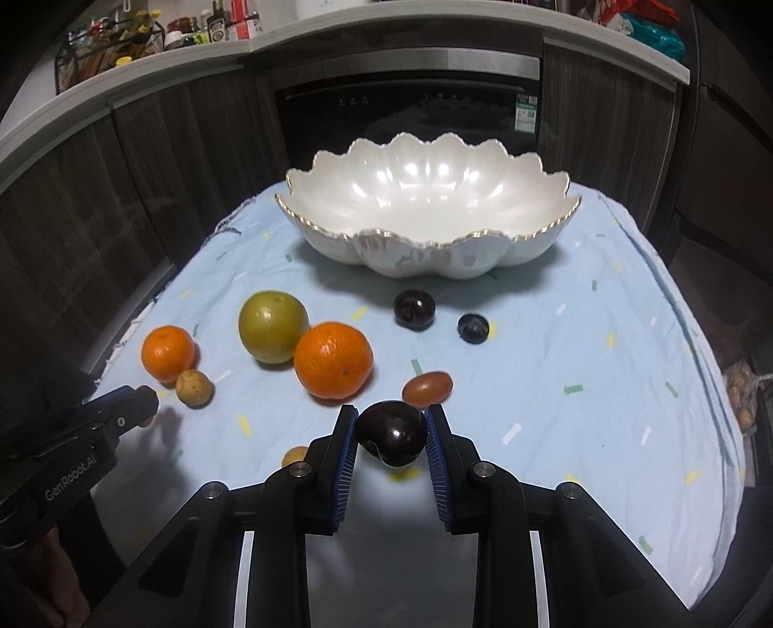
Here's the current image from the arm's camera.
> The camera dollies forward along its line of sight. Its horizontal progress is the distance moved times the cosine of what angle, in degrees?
~45°
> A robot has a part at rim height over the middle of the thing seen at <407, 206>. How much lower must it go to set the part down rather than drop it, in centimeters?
~5.9cm
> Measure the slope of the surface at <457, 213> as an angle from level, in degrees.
~1°
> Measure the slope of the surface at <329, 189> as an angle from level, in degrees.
~57°
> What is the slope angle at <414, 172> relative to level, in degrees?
~41°
